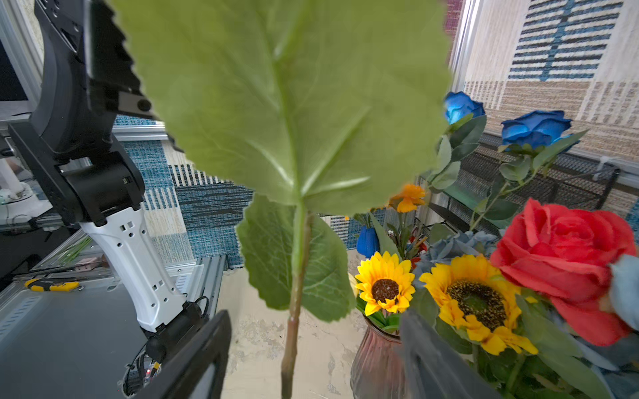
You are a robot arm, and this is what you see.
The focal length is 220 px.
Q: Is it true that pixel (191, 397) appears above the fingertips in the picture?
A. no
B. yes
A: A
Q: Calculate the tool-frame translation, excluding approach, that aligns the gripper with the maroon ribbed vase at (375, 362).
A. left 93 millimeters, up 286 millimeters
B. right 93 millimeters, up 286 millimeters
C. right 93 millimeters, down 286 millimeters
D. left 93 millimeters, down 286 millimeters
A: C
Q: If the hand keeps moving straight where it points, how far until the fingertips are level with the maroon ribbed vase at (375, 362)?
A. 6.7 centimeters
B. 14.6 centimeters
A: B
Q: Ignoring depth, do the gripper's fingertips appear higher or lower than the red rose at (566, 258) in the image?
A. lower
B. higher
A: A
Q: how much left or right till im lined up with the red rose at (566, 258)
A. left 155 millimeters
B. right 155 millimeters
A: B
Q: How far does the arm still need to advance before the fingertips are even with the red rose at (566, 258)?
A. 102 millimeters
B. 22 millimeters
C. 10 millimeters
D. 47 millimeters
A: D
